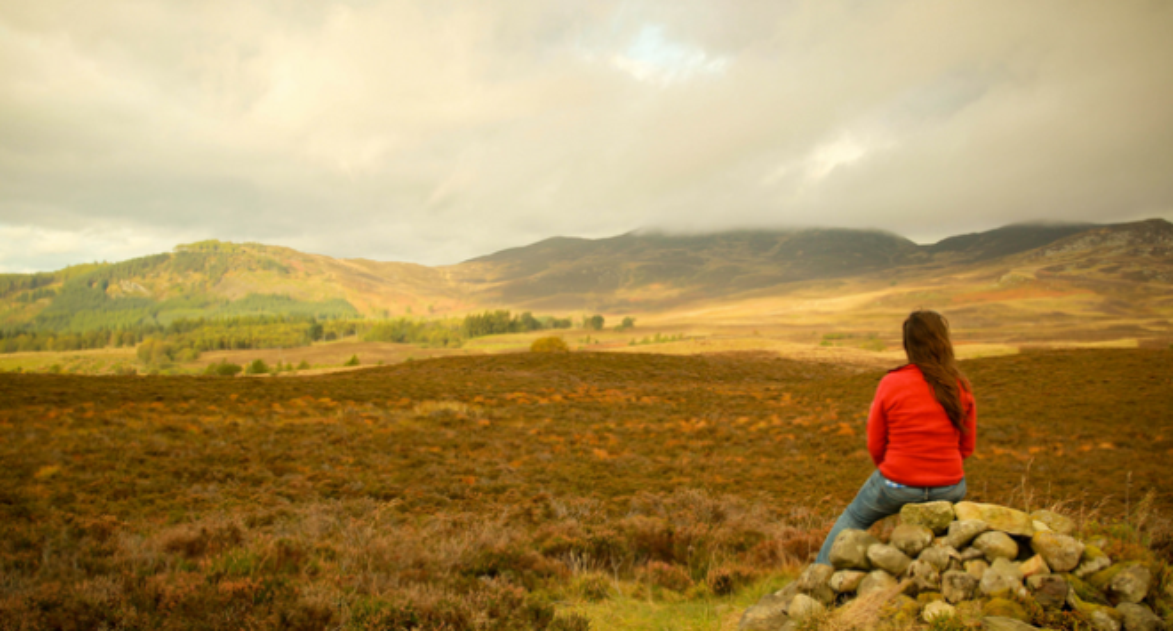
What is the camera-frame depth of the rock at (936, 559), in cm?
385.9
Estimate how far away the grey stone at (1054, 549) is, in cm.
360.0
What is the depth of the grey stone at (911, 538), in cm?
407.4
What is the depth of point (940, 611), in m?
3.516
